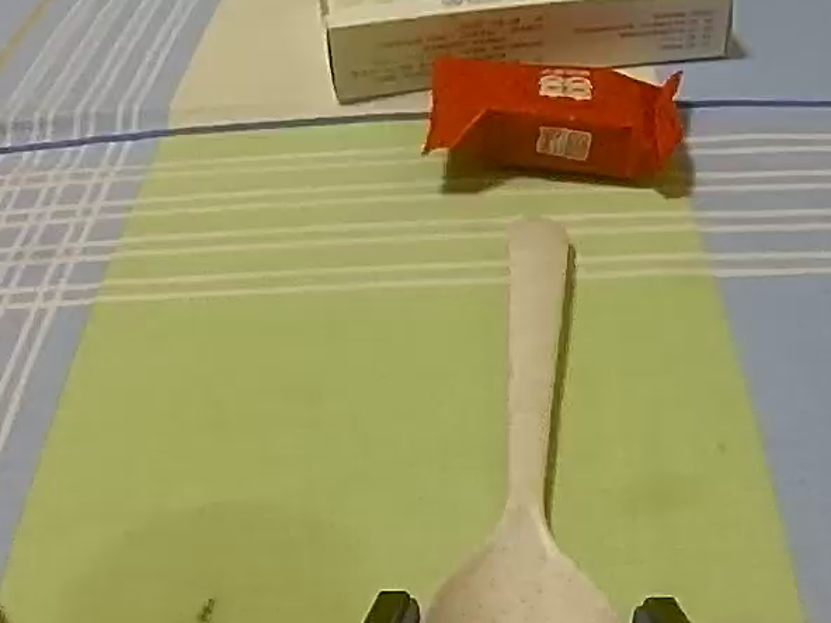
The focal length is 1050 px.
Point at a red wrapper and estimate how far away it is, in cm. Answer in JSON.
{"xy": [539, 118], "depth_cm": 26.4}
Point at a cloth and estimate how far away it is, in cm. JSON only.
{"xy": [9, 201], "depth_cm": 27.1}
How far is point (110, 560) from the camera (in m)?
0.188
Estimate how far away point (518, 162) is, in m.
0.271
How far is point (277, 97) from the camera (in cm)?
30.4
